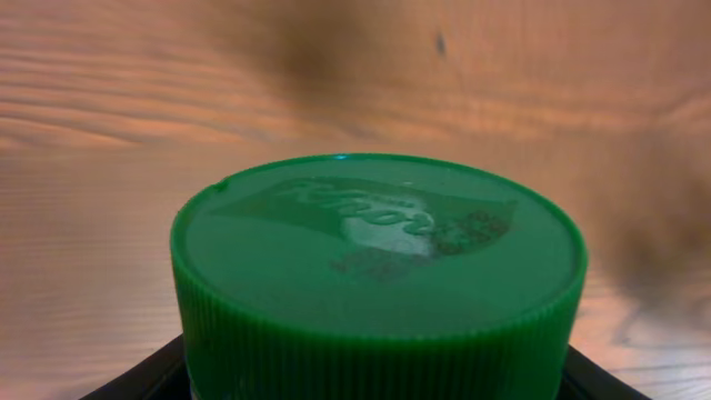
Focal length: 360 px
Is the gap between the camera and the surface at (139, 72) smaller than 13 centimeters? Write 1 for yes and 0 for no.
0
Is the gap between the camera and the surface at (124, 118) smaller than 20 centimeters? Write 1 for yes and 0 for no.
0
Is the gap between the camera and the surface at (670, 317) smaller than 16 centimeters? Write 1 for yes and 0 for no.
0
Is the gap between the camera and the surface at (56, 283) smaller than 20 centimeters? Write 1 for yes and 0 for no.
0
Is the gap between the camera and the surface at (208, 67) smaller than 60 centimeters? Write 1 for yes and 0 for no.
1
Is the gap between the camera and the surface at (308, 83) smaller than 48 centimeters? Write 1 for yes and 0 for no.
1
